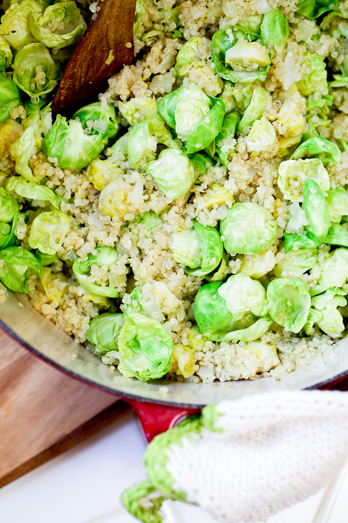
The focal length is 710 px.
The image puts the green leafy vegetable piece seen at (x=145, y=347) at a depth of 0.376 metres.
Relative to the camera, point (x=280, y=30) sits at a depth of 0.399 metres.
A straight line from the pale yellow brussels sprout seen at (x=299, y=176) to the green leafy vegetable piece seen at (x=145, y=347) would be 0.130 metres long.
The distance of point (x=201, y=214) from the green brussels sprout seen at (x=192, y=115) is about 0.054 metres.
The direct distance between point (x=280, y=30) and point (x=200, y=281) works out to 0.148 metres.
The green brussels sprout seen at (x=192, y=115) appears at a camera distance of 0.384 metres.
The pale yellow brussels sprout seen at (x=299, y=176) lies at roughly 0.402 metres from the camera.
